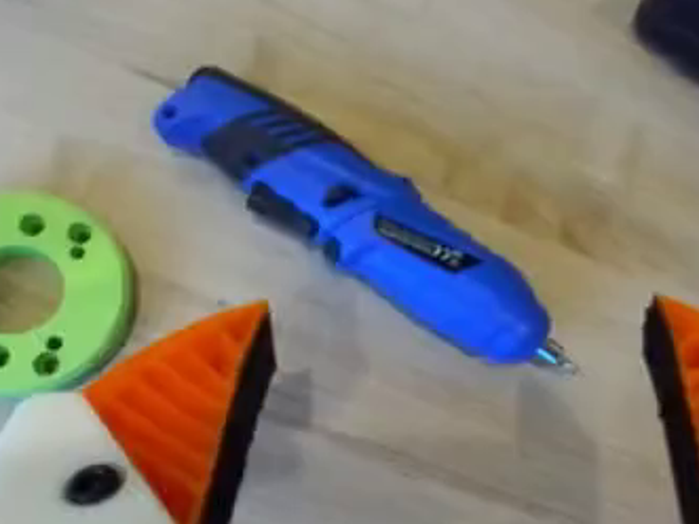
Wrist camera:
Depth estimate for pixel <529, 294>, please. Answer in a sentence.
Measured from the camera, pixel <529, 294> is 13.9 inches away.
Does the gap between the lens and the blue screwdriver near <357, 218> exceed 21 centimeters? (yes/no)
Yes
